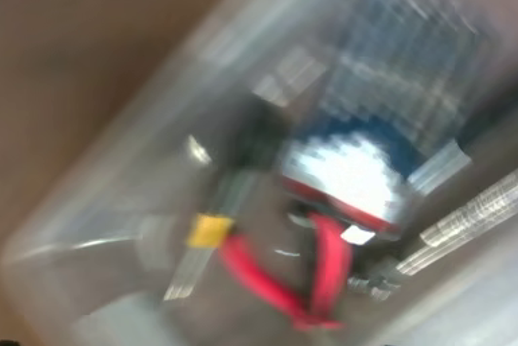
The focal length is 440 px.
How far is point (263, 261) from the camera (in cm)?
28.9
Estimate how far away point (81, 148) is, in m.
0.329
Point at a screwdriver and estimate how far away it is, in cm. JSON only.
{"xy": [257, 140], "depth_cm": 28.4}
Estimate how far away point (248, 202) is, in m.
0.290
